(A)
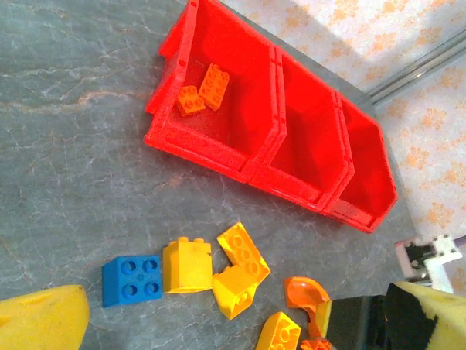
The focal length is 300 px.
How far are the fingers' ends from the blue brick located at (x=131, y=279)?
140mm.

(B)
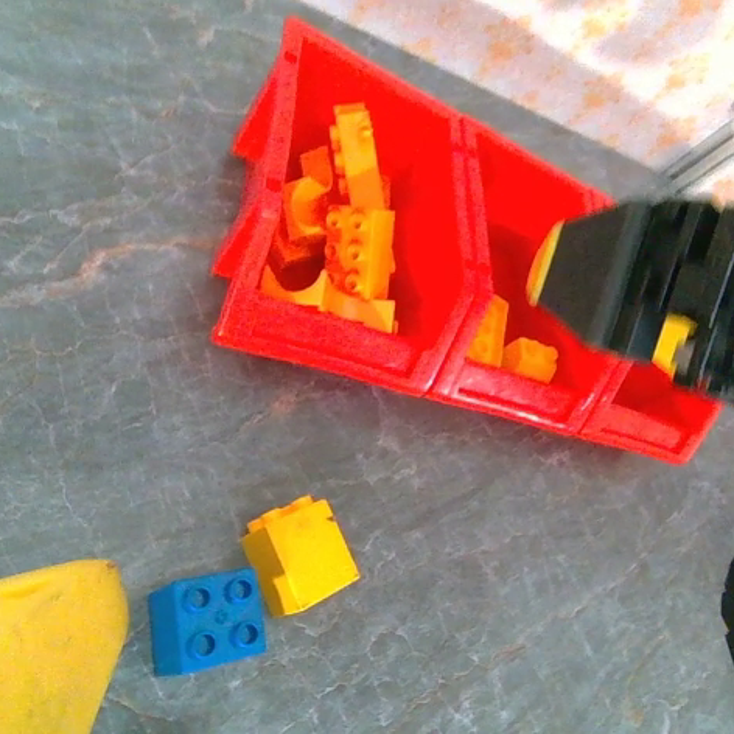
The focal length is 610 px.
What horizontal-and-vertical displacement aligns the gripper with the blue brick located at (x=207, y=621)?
77mm to the left / 110mm down.

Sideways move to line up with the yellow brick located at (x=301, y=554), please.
51mm to the left.

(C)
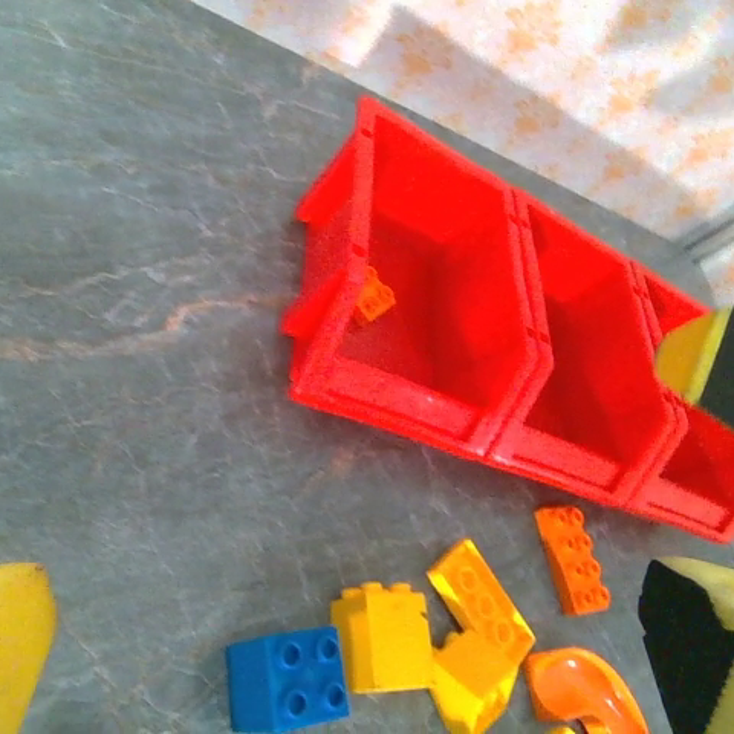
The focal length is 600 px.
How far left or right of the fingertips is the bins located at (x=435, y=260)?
65mm to the right.

